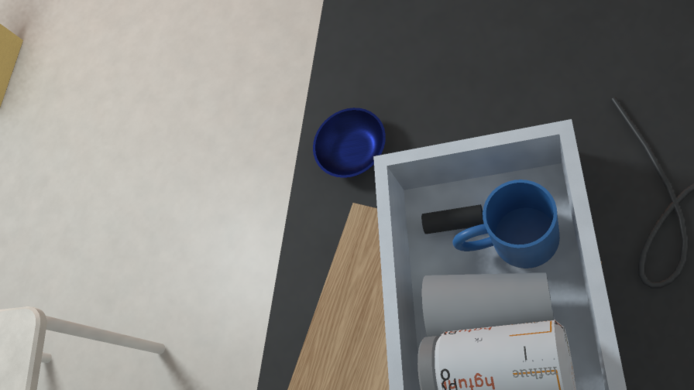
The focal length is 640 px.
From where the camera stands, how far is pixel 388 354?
59.3cm

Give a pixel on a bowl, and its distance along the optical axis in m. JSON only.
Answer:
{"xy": [348, 142], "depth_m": 0.771}

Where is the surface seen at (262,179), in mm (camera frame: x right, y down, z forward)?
(-239, -43, 1805)

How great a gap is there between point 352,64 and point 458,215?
262 millimetres

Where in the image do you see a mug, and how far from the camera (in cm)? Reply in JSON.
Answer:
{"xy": [517, 224], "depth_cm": 66.5}

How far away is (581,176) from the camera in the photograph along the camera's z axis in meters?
0.59

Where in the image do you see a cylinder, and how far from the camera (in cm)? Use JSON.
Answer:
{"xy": [452, 219], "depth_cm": 67.1}

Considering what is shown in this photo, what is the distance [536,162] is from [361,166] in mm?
200

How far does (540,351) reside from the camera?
1.650 ft

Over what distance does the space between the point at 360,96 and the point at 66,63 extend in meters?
1.81

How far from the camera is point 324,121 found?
77.1cm

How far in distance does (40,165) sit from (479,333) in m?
1.95

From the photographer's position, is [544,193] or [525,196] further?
[525,196]

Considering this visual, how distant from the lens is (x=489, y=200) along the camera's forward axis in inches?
23.95

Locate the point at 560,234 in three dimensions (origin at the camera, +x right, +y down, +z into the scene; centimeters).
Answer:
(21.9, 4.0, 65.1)

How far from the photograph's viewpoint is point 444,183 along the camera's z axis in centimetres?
71.2

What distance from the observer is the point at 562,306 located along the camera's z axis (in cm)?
62.6

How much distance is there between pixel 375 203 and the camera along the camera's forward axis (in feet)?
2.41

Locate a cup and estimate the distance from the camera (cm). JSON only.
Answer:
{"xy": [484, 301], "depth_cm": 57.8}

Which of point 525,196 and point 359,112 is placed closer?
point 525,196

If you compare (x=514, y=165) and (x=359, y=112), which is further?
(x=359, y=112)
